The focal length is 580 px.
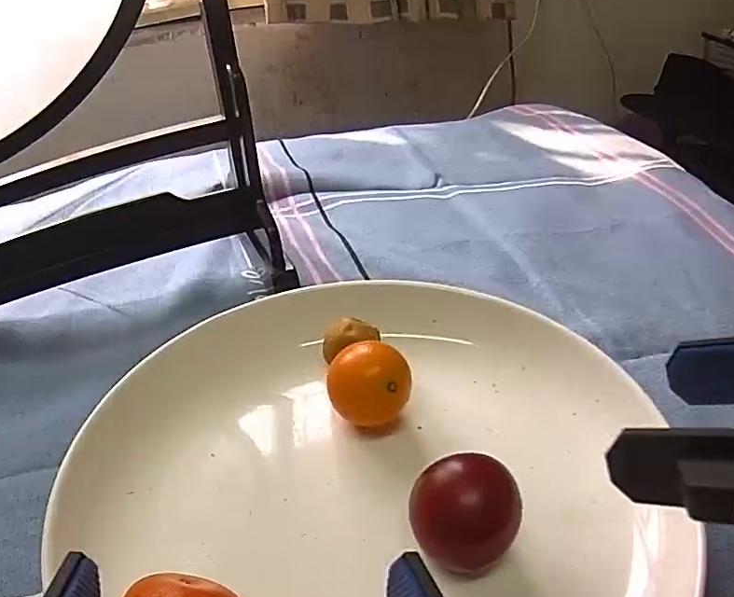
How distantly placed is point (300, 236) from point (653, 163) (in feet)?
1.238

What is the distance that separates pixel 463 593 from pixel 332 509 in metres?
0.064

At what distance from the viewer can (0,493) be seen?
0.741 ft

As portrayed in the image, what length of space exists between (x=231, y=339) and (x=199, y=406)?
3.9 cm

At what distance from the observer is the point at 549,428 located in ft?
0.826

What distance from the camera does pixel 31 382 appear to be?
295mm

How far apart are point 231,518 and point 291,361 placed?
0.091 m

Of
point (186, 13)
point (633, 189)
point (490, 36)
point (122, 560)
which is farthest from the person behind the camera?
point (490, 36)

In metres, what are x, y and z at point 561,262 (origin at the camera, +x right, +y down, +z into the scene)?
(0.139, -0.030, 0.392)

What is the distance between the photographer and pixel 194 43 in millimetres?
923

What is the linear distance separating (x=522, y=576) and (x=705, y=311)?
25.4cm

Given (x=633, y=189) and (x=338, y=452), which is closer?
(x=338, y=452)

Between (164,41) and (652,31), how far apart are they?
1.080 m

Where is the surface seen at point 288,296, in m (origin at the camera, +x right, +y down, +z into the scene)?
(-0.040, -0.001, 0.296)

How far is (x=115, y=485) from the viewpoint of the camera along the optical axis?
0.690 feet

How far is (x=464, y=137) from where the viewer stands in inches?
23.68

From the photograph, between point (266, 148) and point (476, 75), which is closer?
point (266, 148)

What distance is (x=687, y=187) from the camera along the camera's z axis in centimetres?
49.0

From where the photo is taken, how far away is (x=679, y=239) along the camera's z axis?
0.420 m

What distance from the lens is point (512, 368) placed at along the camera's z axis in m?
0.279

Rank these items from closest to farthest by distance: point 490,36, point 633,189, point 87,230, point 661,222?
point 87,230
point 661,222
point 633,189
point 490,36

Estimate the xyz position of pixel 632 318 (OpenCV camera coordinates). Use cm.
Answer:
(17.0, 0.5, 33.9)

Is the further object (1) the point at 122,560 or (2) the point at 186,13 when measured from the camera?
(2) the point at 186,13
